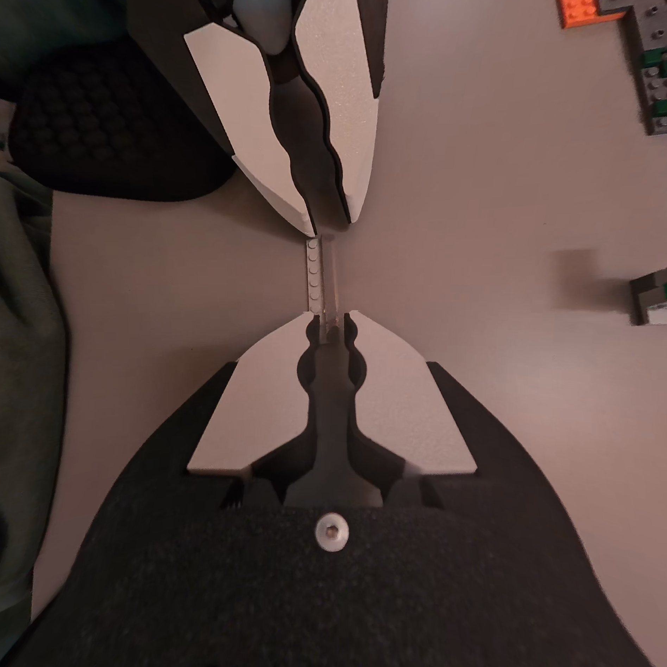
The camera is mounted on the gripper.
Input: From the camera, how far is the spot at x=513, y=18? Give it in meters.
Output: 0.182 m.
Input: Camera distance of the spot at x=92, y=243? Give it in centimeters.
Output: 20.0 cm.
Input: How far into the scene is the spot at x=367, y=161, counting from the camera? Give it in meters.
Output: 0.142 m.
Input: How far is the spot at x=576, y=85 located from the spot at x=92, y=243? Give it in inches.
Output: 12.9 in.
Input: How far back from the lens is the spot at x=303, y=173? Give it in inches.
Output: 7.3 in.
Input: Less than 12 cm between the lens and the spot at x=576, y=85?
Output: No.
